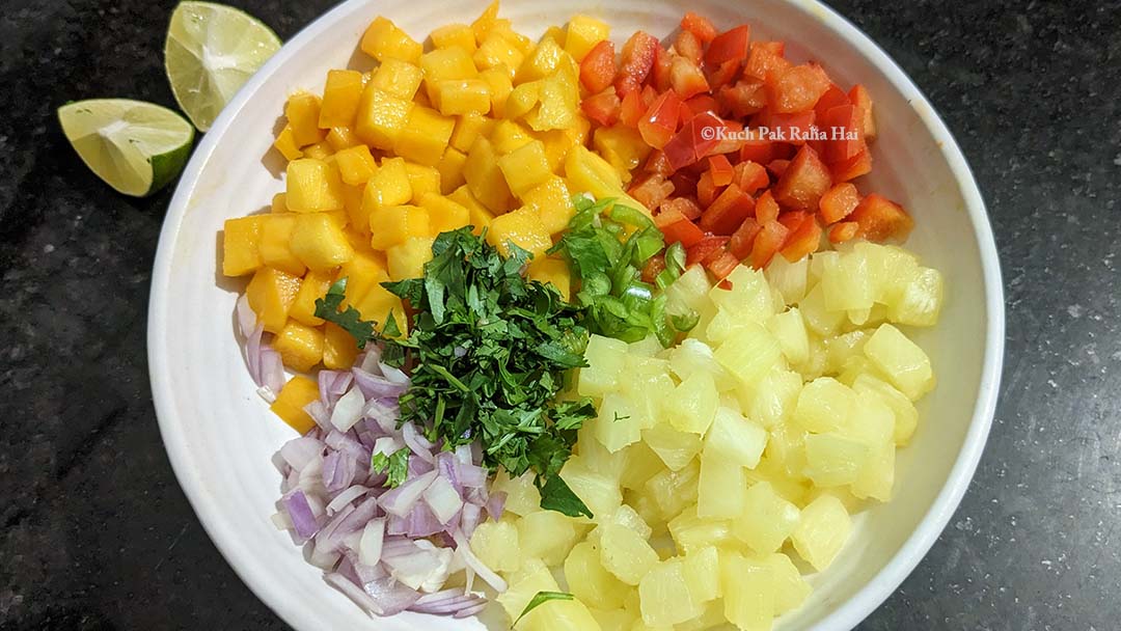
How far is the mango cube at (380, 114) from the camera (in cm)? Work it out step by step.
Edge pixels: (389, 92), (370, 146)
True size ≈ 1.7 cm
Size in the image = √((389 - 370)² + (146 - 92)²) = 57 px
Focal length ≈ 790 px
Depth = focal length · true size / size in the image = 790 · 1.7 / 57 = 23.6 cm
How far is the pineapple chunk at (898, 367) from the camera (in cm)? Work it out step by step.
Edge pixels: (871, 335), (930, 388)
True size ≈ 2.3 cm
Size in the image = √((930 - 871)² + (388 - 335)²) = 79 px
Depth = focal length · true size / size in the image = 790 · 2.3 / 79 = 23.0 cm
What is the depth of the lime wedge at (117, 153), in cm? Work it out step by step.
Edge pixels: (62, 130), (194, 131)
True size ≈ 4.8 cm
Size in the image = √((194 - 62)² + (131 - 130)²) = 132 px
Depth = focal length · true size / size in the image = 790 · 4.8 / 132 = 28.7 cm
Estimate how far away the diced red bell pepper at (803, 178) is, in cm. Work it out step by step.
Edge pixels: (818, 156), (782, 207)
True size ≈ 1.9 cm
Size in the image = √((818 - 782)² + (207 - 156)²) = 62 px
Depth = focal length · true size / size in the image = 790 · 1.9 / 62 = 24.2 cm
